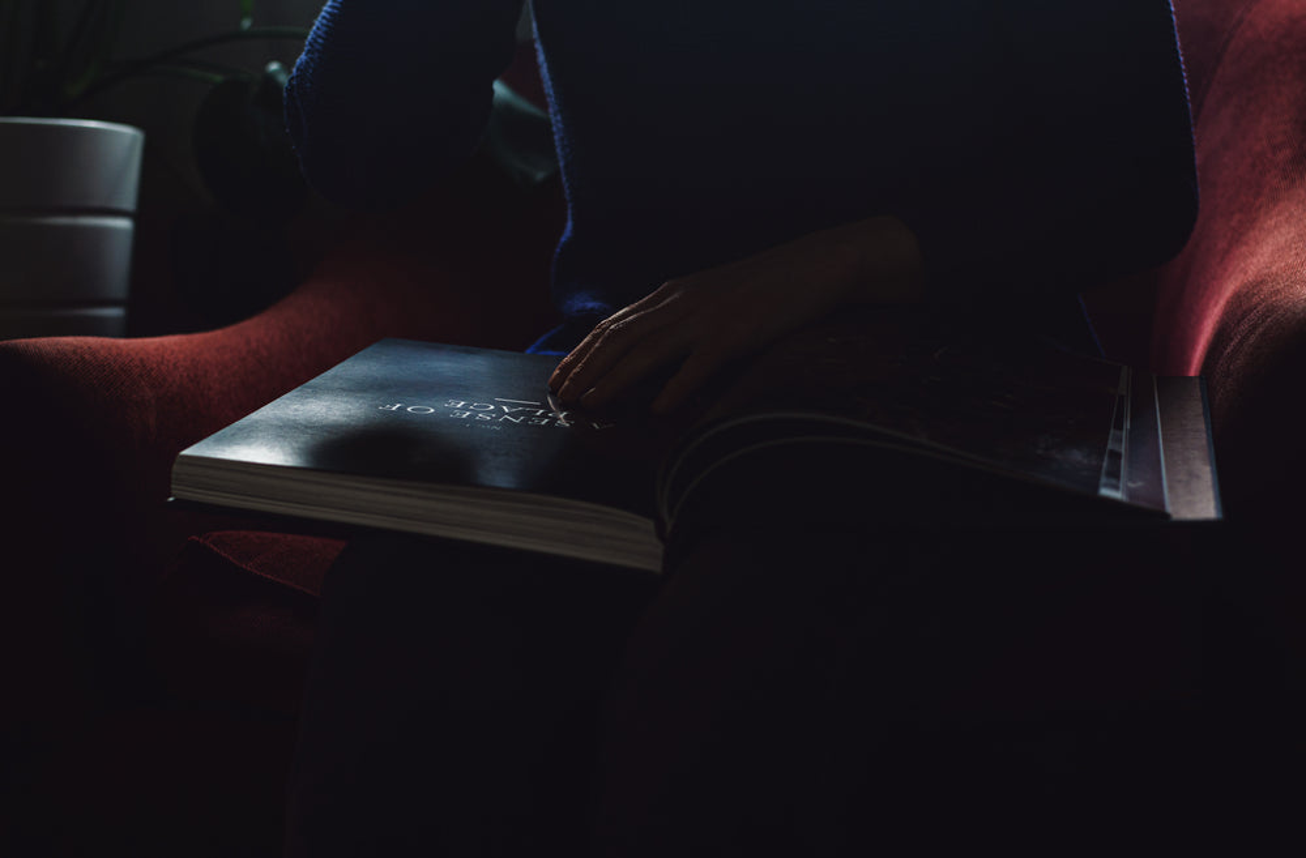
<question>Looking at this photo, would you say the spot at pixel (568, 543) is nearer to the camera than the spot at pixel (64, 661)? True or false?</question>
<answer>True</answer>
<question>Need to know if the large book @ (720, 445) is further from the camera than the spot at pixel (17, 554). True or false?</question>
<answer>False</answer>
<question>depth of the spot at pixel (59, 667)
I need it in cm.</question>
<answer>81.7</answer>
